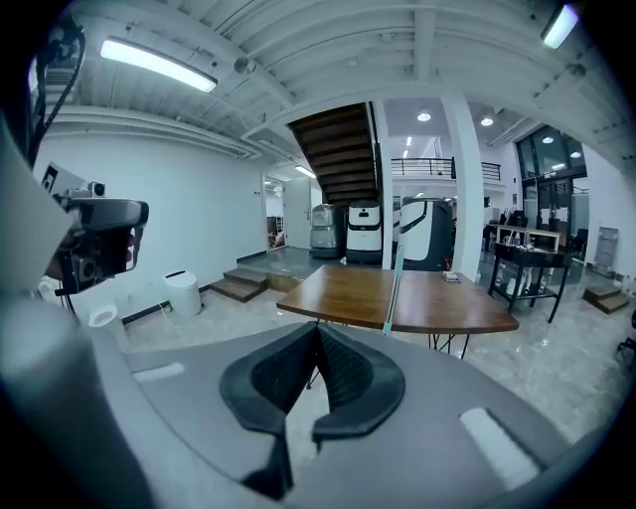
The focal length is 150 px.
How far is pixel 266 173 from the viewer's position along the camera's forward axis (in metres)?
3.505

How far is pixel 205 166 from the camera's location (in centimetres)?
208.4

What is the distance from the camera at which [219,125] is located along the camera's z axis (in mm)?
1876

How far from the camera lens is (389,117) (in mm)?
3934

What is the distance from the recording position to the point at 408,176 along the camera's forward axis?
5773mm

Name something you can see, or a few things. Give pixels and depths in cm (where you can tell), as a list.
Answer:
- handle (394,283)
- table (347,293): 68.4 cm

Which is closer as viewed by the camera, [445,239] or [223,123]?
[445,239]

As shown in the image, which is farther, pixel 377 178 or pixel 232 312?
pixel 377 178

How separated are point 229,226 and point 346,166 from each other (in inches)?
102.35

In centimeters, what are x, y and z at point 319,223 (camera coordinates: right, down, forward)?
(5.2, -47.8, 290.3)

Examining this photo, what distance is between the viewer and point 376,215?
237.3cm

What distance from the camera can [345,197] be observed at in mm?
3510

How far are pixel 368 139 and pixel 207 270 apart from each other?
353.9 centimetres

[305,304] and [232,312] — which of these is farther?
[232,312]

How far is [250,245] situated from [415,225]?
316.2cm

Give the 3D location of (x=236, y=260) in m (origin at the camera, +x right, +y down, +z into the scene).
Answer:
(-1.661, 0.276, 2.864)

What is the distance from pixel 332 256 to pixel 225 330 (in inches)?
83.73

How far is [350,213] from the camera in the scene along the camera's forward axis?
2.558 meters
